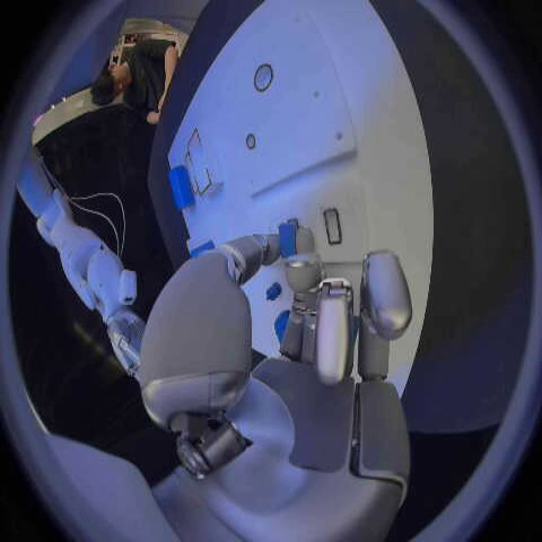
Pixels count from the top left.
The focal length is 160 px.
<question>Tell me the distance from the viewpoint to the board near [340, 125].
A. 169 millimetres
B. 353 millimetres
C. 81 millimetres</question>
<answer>C</answer>
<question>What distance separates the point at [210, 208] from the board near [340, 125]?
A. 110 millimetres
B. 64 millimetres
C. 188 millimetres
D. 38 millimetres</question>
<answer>C</answer>
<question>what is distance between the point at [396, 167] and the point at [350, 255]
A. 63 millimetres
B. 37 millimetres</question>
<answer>A</answer>
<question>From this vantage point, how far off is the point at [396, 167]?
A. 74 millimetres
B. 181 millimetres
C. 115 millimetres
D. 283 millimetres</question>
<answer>A</answer>
